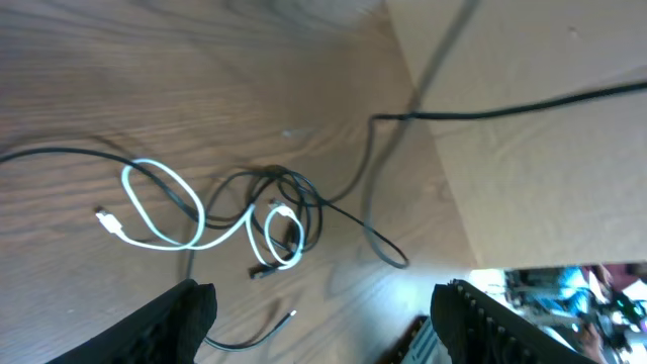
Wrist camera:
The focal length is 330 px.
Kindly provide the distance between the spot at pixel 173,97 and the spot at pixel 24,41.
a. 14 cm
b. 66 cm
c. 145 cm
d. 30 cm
a
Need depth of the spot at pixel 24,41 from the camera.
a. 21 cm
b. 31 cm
b
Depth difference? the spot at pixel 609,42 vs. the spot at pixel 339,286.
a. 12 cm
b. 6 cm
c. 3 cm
a
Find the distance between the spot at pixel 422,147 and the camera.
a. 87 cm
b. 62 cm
a
